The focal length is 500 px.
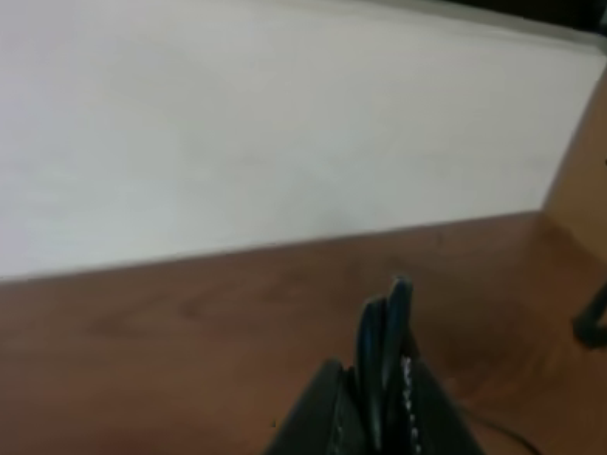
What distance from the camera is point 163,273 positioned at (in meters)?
0.688

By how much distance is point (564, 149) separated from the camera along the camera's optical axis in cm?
99.1

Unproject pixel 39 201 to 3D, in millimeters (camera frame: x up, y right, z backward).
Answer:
(29, -288, -603)

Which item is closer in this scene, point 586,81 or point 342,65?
point 342,65

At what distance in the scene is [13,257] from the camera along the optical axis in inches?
24.73

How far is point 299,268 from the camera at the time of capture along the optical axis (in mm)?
744

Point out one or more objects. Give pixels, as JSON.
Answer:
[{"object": "black strands", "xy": [527, 446]}]

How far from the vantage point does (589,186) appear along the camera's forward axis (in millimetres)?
943

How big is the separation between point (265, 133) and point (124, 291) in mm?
260

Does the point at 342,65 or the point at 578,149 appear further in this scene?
the point at 578,149

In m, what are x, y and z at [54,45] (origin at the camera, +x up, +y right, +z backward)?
(0.177, -0.237, -0.519)

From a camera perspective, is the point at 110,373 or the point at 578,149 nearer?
the point at 110,373

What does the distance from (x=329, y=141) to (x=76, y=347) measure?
40.1cm

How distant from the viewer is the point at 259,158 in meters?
0.691

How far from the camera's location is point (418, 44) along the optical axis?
0.693m

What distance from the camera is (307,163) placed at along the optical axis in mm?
732

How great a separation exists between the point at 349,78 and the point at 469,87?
0.765 feet

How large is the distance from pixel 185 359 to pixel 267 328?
104 millimetres
